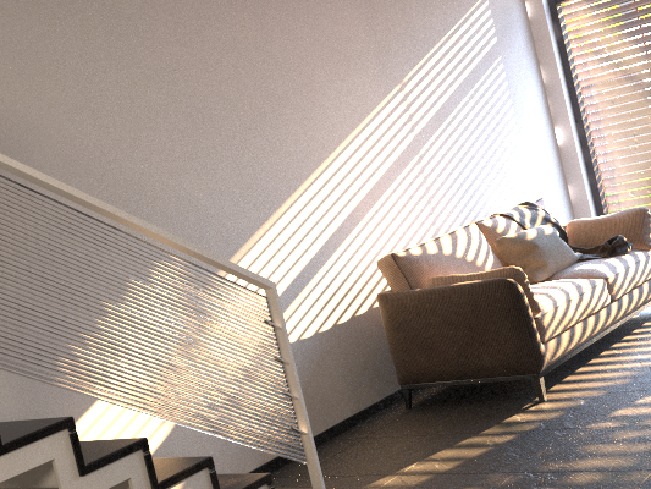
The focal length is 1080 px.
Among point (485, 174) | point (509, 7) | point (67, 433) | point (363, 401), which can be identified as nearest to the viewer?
point (67, 433)

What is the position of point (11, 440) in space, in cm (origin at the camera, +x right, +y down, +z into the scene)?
(-99, 62, 334)

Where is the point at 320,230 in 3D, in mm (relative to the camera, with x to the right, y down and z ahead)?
(-31, -82, 6304)

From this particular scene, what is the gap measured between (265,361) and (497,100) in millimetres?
4601

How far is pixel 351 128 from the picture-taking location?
22.0 feet

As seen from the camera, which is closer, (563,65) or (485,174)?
(485,174)

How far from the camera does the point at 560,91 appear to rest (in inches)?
353

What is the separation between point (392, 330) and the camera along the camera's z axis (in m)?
6.25

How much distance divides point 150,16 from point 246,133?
0.85 m

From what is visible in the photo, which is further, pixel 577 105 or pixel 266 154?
pixel 577 105

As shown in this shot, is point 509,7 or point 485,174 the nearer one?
point 485,174

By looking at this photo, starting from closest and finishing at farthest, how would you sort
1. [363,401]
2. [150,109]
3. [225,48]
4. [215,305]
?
[215,305]
[150,109]
[225,48]
[363,401]

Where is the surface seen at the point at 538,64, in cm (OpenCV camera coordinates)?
(173, -147, 901)

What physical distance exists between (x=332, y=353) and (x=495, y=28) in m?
3.47

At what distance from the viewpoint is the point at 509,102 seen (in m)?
8.49

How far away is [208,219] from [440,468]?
170cm

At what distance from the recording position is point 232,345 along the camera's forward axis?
4.15m

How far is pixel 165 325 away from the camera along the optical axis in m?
3.88

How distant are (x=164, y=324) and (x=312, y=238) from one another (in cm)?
242

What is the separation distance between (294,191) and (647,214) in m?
2.64

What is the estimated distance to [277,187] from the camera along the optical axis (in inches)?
238

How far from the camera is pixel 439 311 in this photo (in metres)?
6.04

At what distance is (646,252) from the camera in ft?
24.1
